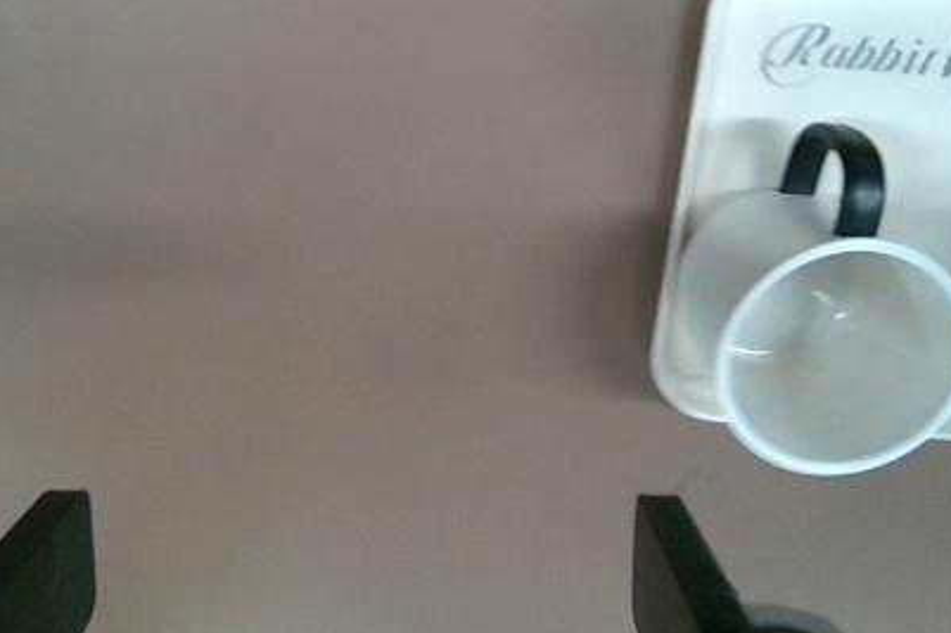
Input: Camera-to-handle range (cm)? Tell me briefly.
Output: I'd estimate 33.1 centimeters.
Input: What does the cup measure across (cm)? Tell me briefly.
Output: I'd estimate 8.6 centimeters.
Input: Depth of the cup from the viewer (cm)? Tell me briefly.
Output: Roughly 42.6 centimeters.
